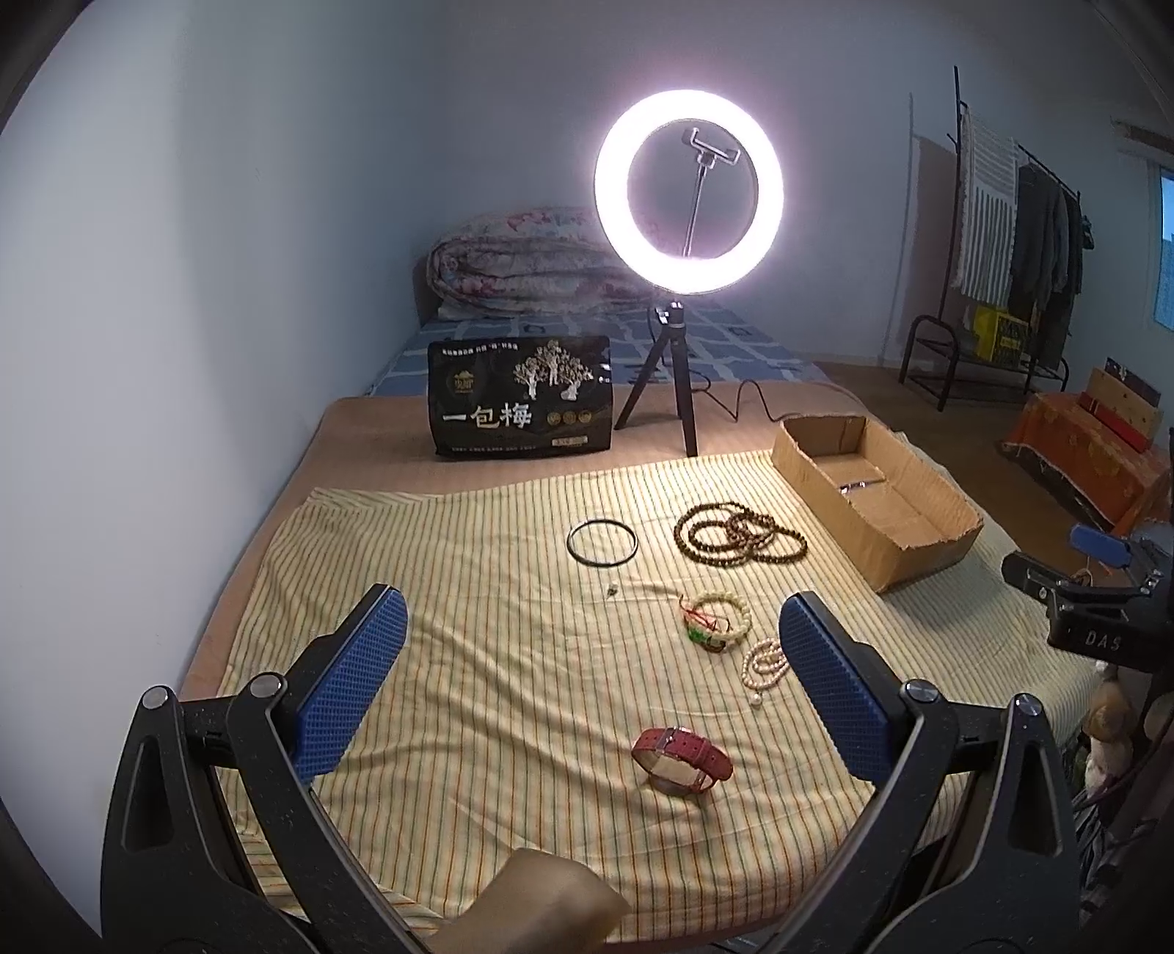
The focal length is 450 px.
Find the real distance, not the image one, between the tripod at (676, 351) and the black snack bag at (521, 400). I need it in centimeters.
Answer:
Around 21.3 cm
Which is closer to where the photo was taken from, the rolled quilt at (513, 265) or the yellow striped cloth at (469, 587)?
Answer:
The yellow striped cloth
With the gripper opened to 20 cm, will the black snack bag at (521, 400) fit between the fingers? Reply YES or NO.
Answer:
YES
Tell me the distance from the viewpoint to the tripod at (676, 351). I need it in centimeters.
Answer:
Around 57.8 cm
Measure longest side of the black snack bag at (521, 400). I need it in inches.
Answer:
Around 9.4 in
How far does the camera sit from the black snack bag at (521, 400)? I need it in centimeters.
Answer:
Around 56.8 cm
